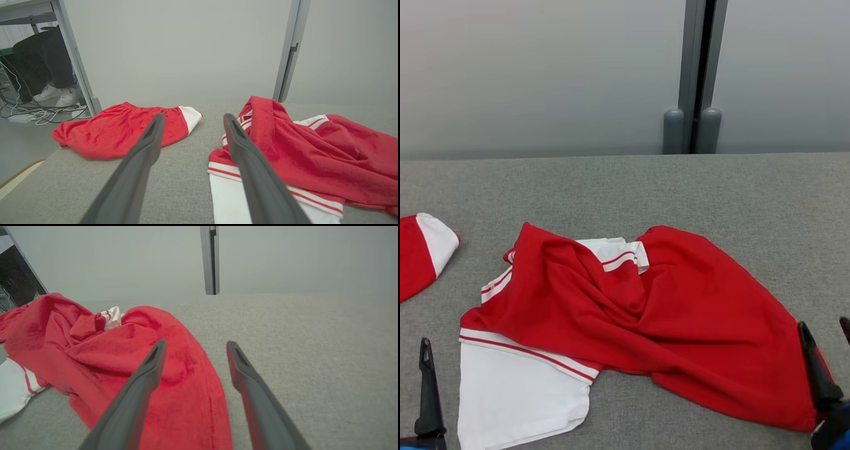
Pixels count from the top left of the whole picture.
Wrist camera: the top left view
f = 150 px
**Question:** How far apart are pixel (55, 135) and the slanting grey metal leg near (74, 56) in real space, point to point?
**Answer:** 26.2 inches.

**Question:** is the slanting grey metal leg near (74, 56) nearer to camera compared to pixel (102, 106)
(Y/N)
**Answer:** Y.

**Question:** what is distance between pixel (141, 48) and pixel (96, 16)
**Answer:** 9.2 inches.

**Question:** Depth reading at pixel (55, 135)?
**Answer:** 12.1 inches.

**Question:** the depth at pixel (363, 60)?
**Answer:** 23.5 inches.

